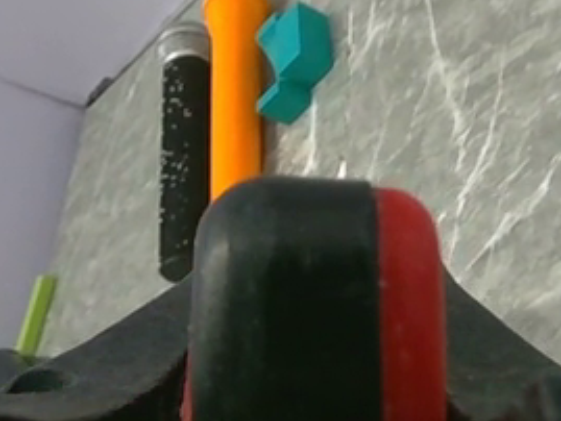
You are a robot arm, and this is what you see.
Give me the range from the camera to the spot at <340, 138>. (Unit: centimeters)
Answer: about 48.0 cm
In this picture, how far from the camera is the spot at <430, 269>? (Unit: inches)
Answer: about 3.0 in
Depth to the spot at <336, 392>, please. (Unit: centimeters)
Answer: about 7.1 cm
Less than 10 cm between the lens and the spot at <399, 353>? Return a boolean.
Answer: true
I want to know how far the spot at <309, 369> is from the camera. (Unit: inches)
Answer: about 2.8 in
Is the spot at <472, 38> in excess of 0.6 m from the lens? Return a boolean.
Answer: false
